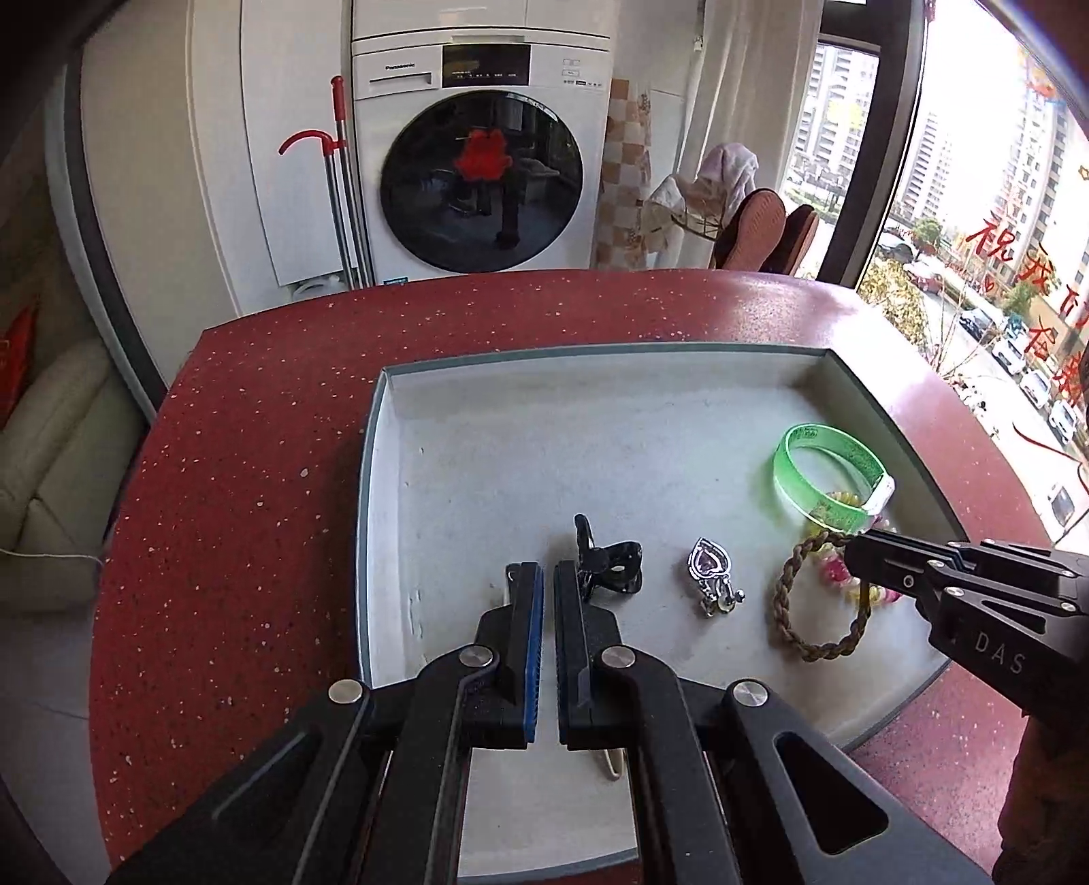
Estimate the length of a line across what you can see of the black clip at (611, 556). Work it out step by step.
True size ≈ 2.4 cm
Opposite edges: (578, 558), (641, 555)
Apparent size = √((641 − 578)² + (558 − 555)²) = 63 px
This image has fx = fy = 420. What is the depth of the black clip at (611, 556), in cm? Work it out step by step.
Depth = focal length × true size / apparent size = 420 × 2.4 / 63 = 16.0 cm
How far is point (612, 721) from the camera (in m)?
0.066
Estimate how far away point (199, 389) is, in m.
0.227
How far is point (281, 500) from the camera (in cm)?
17.8
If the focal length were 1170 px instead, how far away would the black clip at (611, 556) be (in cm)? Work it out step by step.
Depth = focal length × true size / apparent size = 1170 × 2.4 / 63 = 44.6 cm
